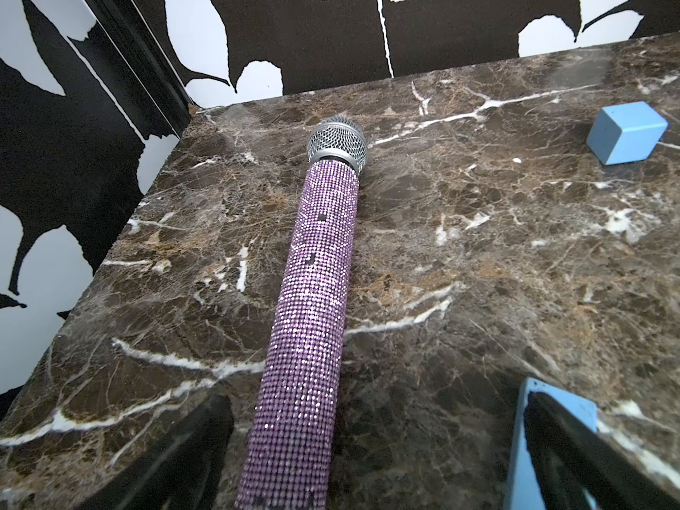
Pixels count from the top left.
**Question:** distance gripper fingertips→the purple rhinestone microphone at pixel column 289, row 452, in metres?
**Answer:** 0.05 m

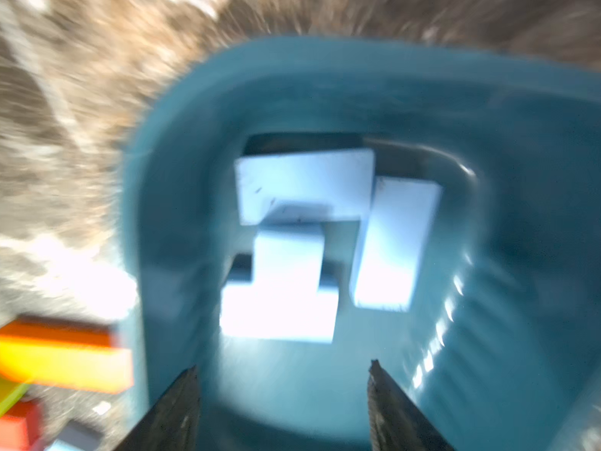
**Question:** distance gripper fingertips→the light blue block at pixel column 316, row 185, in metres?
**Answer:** 0.08 m

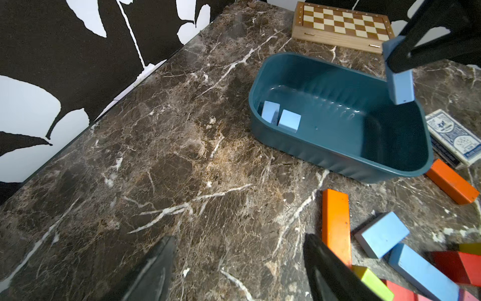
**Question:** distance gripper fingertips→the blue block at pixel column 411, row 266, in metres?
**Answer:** 0.25 m

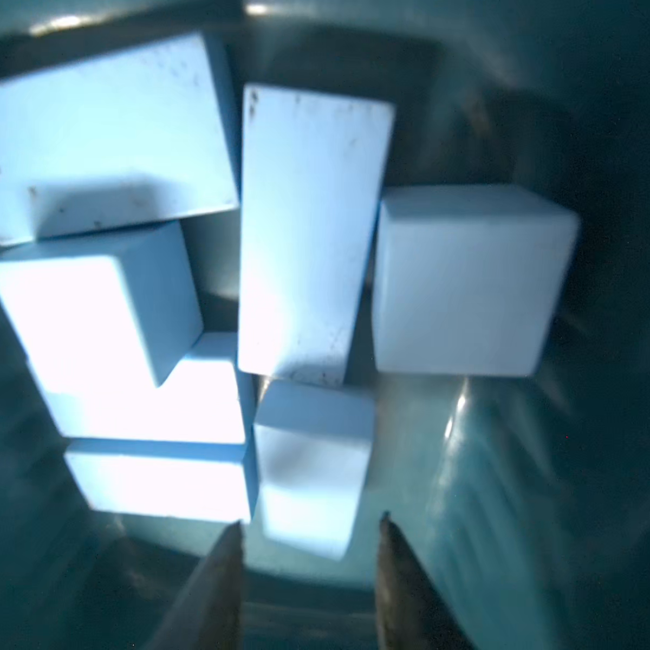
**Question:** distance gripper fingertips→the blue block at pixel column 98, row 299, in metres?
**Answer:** 0.07 m

